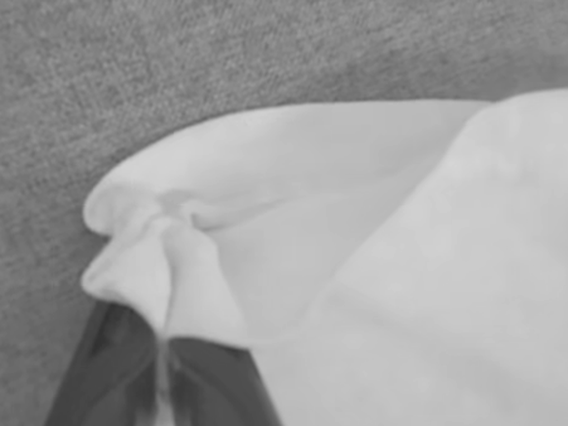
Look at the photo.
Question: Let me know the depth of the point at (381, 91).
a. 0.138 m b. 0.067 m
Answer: a

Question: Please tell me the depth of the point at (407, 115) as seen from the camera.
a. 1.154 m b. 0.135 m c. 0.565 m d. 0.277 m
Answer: b

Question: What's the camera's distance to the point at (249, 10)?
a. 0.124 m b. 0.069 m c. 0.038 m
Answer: a

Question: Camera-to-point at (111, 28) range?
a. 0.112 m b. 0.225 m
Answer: a

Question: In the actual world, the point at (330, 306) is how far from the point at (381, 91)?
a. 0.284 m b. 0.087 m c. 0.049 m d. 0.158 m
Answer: c

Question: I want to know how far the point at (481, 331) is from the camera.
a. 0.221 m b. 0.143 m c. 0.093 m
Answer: b

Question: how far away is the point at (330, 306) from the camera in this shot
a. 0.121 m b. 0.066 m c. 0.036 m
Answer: a

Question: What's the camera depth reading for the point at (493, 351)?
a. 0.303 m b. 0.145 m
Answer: b

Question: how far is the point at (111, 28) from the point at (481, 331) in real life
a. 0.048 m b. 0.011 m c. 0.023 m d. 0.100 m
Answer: d

